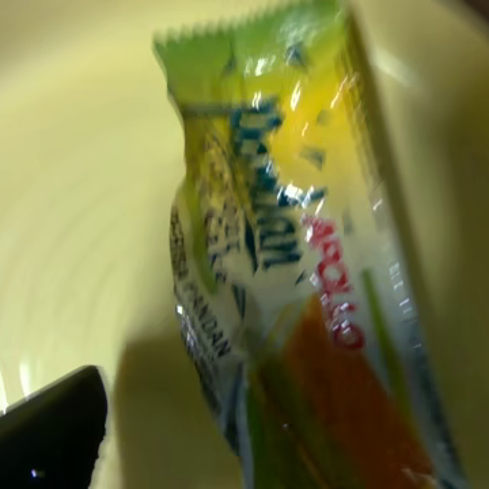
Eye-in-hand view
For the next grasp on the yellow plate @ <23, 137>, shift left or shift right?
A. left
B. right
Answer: A. left
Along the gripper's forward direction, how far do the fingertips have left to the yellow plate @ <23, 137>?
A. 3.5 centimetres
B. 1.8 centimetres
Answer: A. 3.5 centimetres
